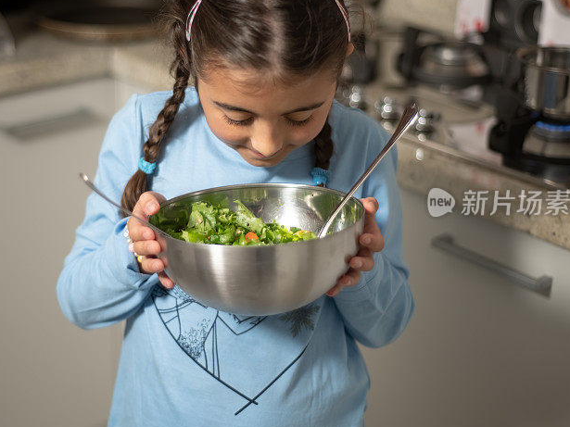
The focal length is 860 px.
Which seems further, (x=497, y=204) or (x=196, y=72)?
(x=497, y=204)

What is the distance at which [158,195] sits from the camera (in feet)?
2.82

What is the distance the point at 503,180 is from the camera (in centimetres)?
117

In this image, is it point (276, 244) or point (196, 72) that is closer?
point (276, 244)

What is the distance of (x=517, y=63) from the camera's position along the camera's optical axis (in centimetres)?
133

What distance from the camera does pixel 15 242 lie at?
5.19 ft

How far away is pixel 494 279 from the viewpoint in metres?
1.20

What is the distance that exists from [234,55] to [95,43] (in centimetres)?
93

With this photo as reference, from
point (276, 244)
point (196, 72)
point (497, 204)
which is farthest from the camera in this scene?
point (497, 204)

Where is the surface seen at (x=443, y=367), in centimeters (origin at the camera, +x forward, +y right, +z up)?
(130, 24, -23)

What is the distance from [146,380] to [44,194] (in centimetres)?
72

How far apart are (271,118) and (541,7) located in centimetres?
92

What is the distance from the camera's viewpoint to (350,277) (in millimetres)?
806

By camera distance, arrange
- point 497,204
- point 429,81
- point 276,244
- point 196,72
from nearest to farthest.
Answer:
point 276,244 → point 196,72 → point 497,204 → point 429,81

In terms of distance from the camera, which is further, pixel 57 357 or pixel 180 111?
pixel 57 357

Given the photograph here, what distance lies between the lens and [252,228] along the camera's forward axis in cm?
85

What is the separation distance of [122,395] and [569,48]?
0.84 meters

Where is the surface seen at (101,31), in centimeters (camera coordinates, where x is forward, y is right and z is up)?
(162, -35, 35)

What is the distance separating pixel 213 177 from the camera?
932 millimetres

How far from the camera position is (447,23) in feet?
5.56

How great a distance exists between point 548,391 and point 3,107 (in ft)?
3.29

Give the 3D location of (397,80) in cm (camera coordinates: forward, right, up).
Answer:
(163, 21, 25)

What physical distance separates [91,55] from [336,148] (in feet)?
2.54
